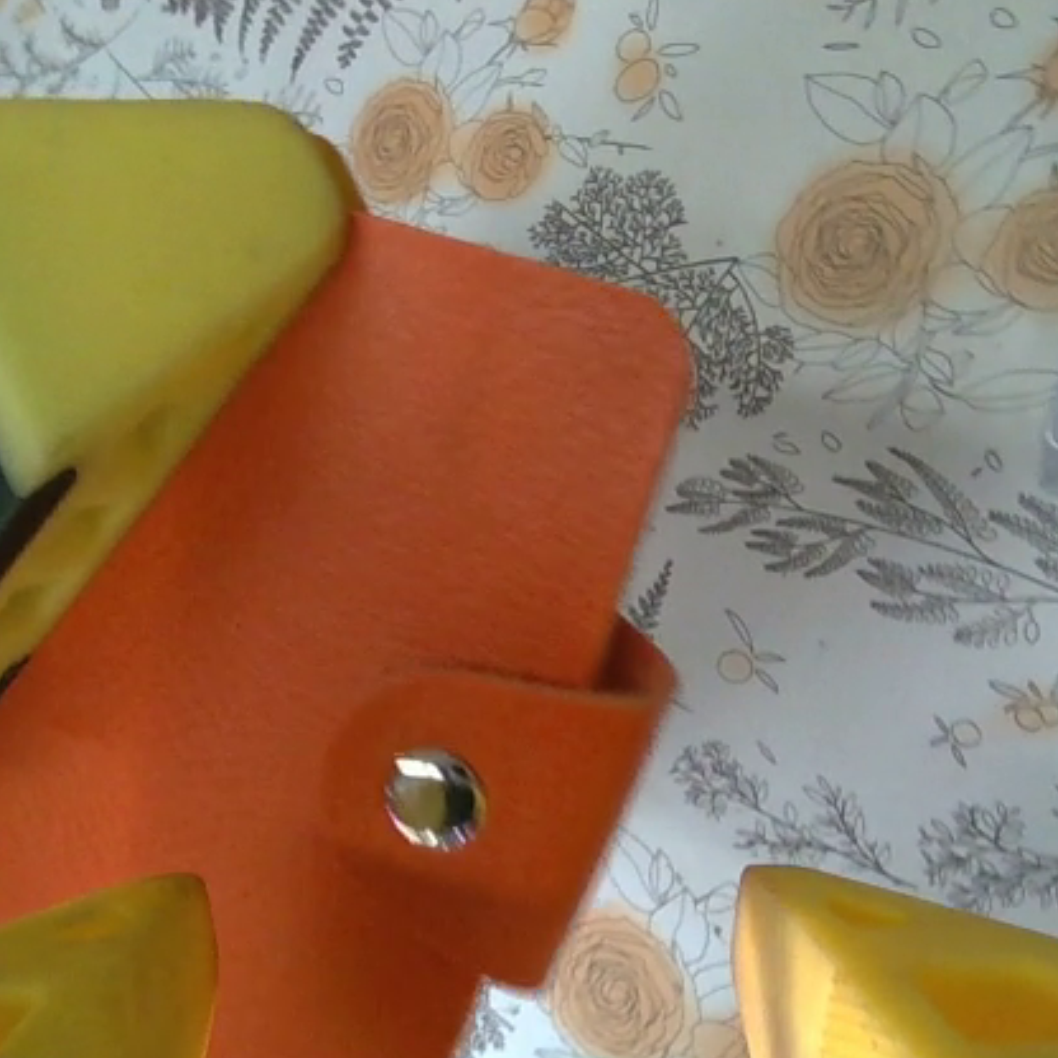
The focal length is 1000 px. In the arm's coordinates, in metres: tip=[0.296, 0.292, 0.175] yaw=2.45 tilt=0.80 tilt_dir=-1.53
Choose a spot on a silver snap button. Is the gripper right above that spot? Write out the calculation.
Silver snap button: at (436, 797)
Going straight down, the gripper lands at: (506, 907)
Error right in the picture ≈ -0.005 m
Error up in the picture ≈ 0.011 m
Picture right, in the arm's axes = (cos(yaw), sin(yaw)) = (cos(2.45), sin(2.45)) = (-0.770, 0.638)
Picture up, in the arm's axes = (-sin(yaw), cos(yaw)) = (-0.638, -0.770)
Move = error right × picture right + error up × picture up = -0.005 × (-0.770, 0.638) + 0.011 × (-0.638, -0.770) = (-0.003, -0.012) m
Goal = tip + move = (0.296, 0.292) + (-0.003, -0.012) = (0.293, 0.280) m
Length of the move = √((-0.003)² + (-0.012)²) = 0.012 m
Lined up (within 0.02 m)? 0.012 < 0.02, so yes
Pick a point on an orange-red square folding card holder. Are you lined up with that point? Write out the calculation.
Orange-red square folding card holder: at (329, 695)
Going straight down, the gripper lands at: (506, 907)
Error right in the picture ≈ -0.016 m
Error up in the picture ≈ 0.021 m
Picture right, in the arm's axes = (cos(yaw), sin(yaw)) = (cos(2.45), sin(2.45)) = (-0.770, 0.638)
Picture up, in the arm's axes = (-sin(yaw), cos(yaw)) = (-0.638, -0.770)
Move = error right × picture right + error up × picture up = -0.016 × (-0.770, 0.638) + 0.021 × (-0.638, -0.770) = (-0.001, -0.026) m
Goal = tip + move = (0.296, 0.292) + (-0.001, -0.026) = (0.295, 0.266) m
Length of the move = √((-0.001)² + (-0.026)²) = 0.026 m
Lined up (within 0.02 m)? 0.026 ≥ 0.02, so no
